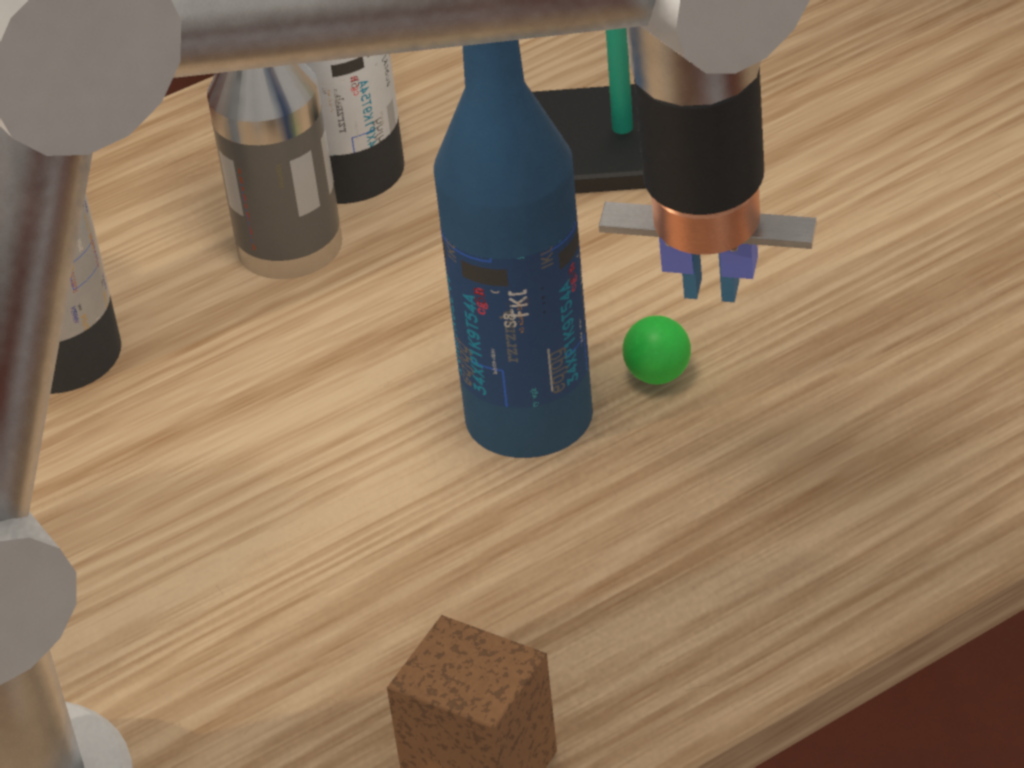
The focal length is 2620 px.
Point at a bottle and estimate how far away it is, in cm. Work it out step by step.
Position in the image: (276, 169)
Opposite edges: (223, 181), (330, 163)
Apparent span = √((330 - 223)² + (181 - 163)²) = 109 px
Physical span ≈ 6.7 cm
Distance = focal length · physical span / apparent span = 2620 · 6.7 / 109 = 161.0 cm
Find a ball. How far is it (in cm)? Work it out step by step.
Position in the image: (656, 349)
Opposite edges: (622, 349), (690, 349)
Apparent span = 690 - 622 = 68 px
Physical span ≈ 4.0 cm
Distance = focal length · physical span / apparent span = 2620 · 4.0 / 68 = 154.1 cm
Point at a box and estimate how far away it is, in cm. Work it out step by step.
Position in the image: (472, 702)
Opposite edges: (387, 691), (550, 691)
Apparent span = 550 - 387 = 163 px
Physical span ≈ 8.4 cm
Distance = focal length · physical span / apparent span = 2620 · 8.4 / 163 = 135.0 cm
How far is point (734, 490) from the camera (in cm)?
148.6
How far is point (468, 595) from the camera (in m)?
1.443
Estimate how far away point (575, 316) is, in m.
1.472
